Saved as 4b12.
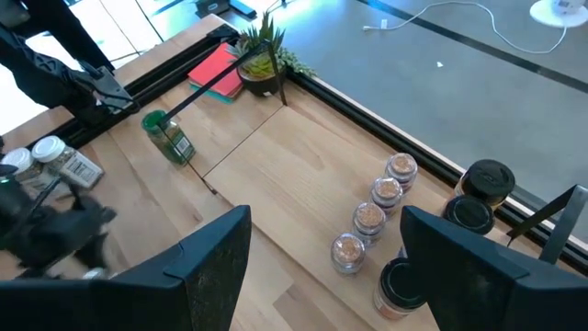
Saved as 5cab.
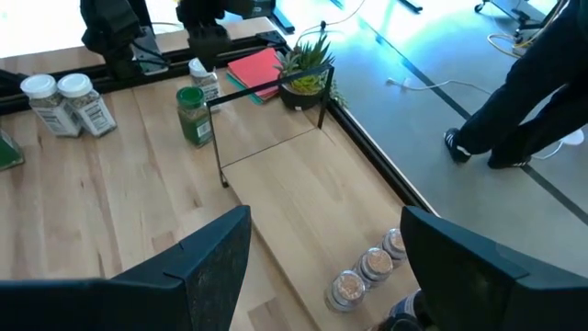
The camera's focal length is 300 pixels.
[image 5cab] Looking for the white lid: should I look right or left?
left

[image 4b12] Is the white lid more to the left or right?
left

